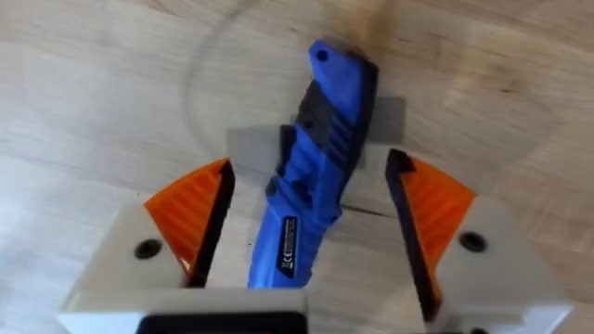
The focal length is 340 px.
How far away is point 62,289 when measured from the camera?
32.1 centimetres

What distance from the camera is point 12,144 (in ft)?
0.893

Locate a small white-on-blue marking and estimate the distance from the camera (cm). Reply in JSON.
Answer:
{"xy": [289, 249], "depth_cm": 24.1}

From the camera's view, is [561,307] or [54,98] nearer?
[561,307]

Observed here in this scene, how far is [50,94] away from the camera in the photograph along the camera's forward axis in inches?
10.08

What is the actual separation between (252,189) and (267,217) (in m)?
0.036

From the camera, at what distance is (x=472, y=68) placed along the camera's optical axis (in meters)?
0.232

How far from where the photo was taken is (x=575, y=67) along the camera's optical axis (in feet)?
0.748

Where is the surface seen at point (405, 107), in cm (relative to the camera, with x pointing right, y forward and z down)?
(7.5, 24.4, -4.0)

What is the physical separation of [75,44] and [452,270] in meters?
0.276

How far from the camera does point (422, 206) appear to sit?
14.5 centimetres

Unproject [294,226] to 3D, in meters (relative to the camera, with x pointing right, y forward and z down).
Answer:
(-0.004, 0.236, 0.045)

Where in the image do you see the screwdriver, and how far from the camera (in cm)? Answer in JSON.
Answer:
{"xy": [310, 190], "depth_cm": 22.9}

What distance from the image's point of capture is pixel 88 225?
29.5cm

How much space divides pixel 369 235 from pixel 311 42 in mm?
159

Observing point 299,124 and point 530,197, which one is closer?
point 299,124

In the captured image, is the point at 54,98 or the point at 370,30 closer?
the point at 370,30

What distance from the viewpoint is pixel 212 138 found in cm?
26.1

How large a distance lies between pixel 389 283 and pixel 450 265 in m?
0.200
